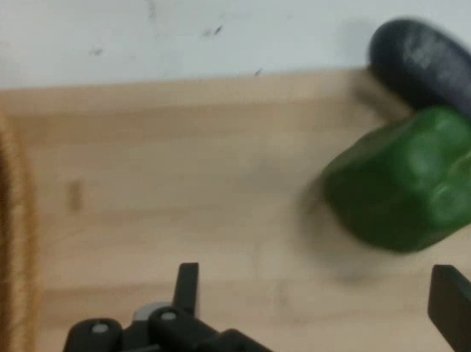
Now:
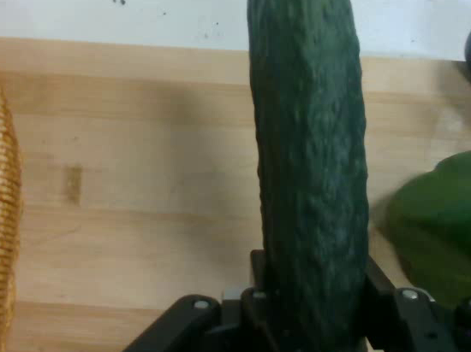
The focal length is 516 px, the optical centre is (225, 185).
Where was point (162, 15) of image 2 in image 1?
[132, 58]
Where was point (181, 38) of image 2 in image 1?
[149, 74]
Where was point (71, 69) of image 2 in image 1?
[65, 108]
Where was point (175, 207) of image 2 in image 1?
[155, 205]
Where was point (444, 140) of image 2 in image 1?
[360, 130]
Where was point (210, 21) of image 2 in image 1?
[171, 58]
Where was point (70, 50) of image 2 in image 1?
[63, 94]
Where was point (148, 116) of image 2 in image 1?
[128, 137]
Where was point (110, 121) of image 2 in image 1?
[98, 145]
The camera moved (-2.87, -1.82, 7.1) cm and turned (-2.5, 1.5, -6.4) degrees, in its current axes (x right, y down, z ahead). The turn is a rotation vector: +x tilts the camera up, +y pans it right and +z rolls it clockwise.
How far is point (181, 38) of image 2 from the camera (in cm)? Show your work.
Same point in image 1: (149, 74)
Lens distortion: small
Corrected for the turn = (149, 74) rotated by (2.5, -1.5, 6.4) degrees = (149, 41)
Shift in x = 149 - 181 = -32 px
Pixels from centre = 149 - 225 = -76 px
Depth = (focal length * move right - pixels from centre * move ahead) / shift = (516 * (-2.87) - (-76) * 7.1) / (-32) = (-1480.92 - (-539.6)) / (-32) = -941.32 / (-32) = 29.4 cm
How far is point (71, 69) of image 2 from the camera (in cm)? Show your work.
Same point in image 1: (65, 108)
Lens distortion: small
Corrected for the turn = (65, 108) rotated by (2.5, -1.5, 6.4) degrees = (60, 66)
Shift in x = 60 - 71 = -11 px
Pixels from centre = 60 - 225 = -165 px
Depth = (focal length * move right - pixels from centre * move ahead) / shift = (516 * (-2.87) - (-165) * 7.1) / (-11) = (-1480.92 - (-1171.5)) / (-11) = -309.42 / (-11) = 28.1 cm
